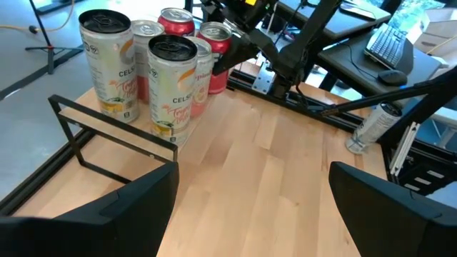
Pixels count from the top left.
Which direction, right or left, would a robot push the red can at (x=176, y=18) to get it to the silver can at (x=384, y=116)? right
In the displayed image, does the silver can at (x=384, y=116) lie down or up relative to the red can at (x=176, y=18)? down
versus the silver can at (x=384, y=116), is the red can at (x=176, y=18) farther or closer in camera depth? closer
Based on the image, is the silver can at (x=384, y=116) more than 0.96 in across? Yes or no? Yes
